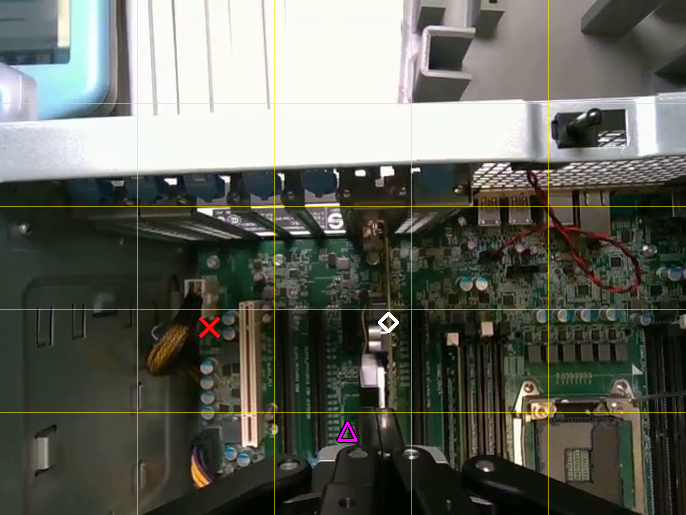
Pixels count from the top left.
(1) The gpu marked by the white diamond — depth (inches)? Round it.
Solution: 7 in.
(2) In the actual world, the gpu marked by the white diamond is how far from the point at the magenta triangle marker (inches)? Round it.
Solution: 4 in.
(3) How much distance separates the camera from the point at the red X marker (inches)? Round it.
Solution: 10 in.
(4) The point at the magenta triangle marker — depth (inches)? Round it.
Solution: 10 in.
